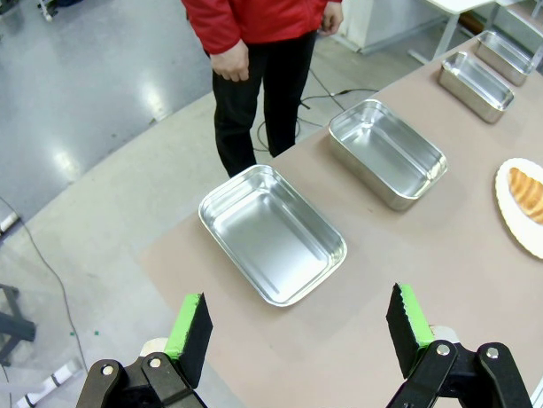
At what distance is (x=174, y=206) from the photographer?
150.4 cm

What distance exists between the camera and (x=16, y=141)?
68.79 inches

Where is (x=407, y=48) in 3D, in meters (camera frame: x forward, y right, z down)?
(2.126, 1.043, -1.203)

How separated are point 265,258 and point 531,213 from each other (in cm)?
49.2

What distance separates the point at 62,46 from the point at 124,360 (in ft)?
8.993

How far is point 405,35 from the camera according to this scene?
218.9 cm

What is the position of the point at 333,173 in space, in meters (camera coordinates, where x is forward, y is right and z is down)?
(0.515, 0.101, -0.050)

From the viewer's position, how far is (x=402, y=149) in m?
0.529

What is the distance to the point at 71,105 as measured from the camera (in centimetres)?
187.9

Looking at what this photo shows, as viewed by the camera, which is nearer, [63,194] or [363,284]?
[363,284]

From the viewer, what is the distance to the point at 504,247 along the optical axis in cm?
45.0

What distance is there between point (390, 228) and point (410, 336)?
1.282 feet

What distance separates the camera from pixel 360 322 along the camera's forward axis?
402 millimetres

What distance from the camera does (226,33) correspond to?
2.132 feet

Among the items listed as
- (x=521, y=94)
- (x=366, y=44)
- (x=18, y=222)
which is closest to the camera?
(x=521, y=94)

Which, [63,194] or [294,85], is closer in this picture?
[294,85]

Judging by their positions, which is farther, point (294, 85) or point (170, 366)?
point (294, 85)

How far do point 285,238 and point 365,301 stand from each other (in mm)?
145

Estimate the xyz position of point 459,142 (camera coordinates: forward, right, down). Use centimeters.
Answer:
(55.7, 37.2, -12.5)

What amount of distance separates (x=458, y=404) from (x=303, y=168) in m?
0.437

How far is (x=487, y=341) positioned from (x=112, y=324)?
4.473 feet

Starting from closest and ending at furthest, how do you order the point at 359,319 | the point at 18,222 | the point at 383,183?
1. the point at 359,319
2. the point at 383,183
3. the point at 18,222

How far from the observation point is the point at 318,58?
2.022 metres
